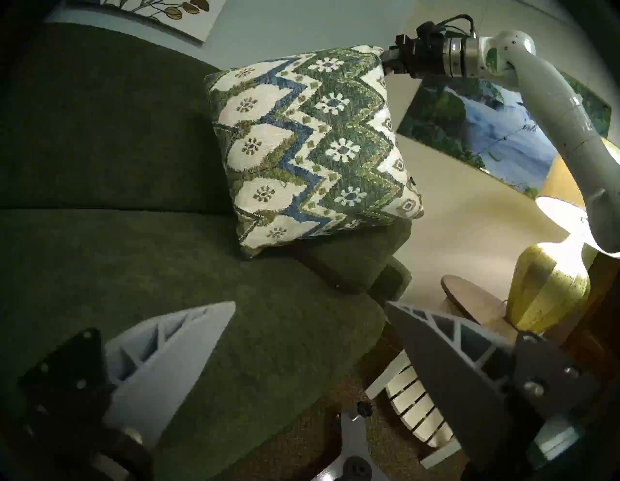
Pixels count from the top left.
### Looking at the pillow, how wide is it, in millimeters? Number only.
347

### i need the depth for the sofa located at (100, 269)
[millimeters] Number only.
333

### From the camera, how far is the armrest, in millimeters? Number only.
559

